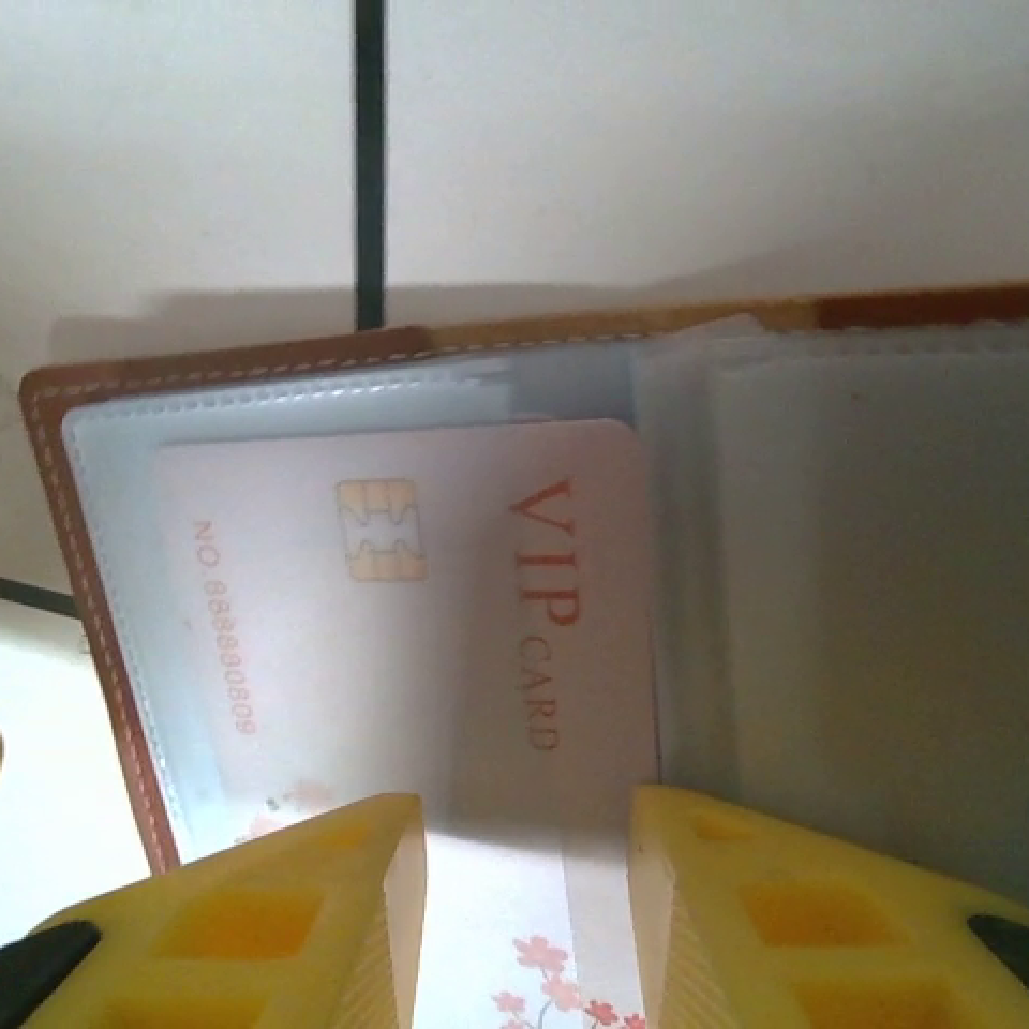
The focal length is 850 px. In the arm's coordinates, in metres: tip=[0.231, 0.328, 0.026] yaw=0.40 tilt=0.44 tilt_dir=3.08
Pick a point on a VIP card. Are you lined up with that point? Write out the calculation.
VIP card: pixel (466, 622)
Where the gripper would land: (538, 817)
Error right in the picture ≈ -0.006 m
Error up in the picture ≈ 0.023 m
Picture right, in the arm's axes = (cos(yaw), sin(yaw)) = (cos(0.40), sin(0.40)) = (0.921, 0.389)
Picture up, in the arm's axes = (-sin(yaw), cos(yaw)) = (-0.389, 0.921)
Move = error right * picture right + error up * picture up = -0.006 * (0.921, 0.389) + 0.023 * (-0.389, 0.921) = (-0.014, 0.019) m
Target = tip + move = (0.231, 0.328) + (-0.014, 0.019) = (0.217, 0.347) m
Distance to move = sqrt((-0.014)^2 + 0.019^2) = 0.024 m
Lined up (within 0.02 m)? 0.024 >= 0.02, so no
